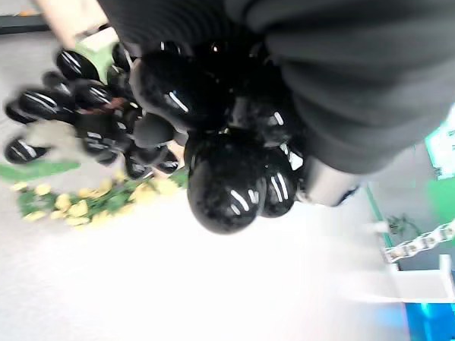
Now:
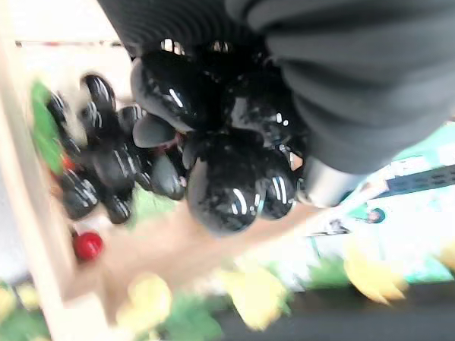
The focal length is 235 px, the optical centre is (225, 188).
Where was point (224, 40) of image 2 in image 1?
on the gripper
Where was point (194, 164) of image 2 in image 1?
on the gripper
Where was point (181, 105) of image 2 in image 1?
moved
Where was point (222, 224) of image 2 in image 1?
on the gripper
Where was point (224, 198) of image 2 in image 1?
moved
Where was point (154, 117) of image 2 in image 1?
on the gripper
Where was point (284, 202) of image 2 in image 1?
on the gripper
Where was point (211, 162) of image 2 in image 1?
on the gripper
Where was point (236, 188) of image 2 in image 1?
moved
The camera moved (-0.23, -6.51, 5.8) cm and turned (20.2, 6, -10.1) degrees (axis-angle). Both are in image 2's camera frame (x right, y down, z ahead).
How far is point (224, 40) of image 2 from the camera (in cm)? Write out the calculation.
Same point in image 1: it moves with the camera, so can't triangulate
Depth by eye: about 7.3 cm
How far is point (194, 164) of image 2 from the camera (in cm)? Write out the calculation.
Same point in image 1: it moves with the camera, so can't triangulate
Depth by eye: about 8.1 cm
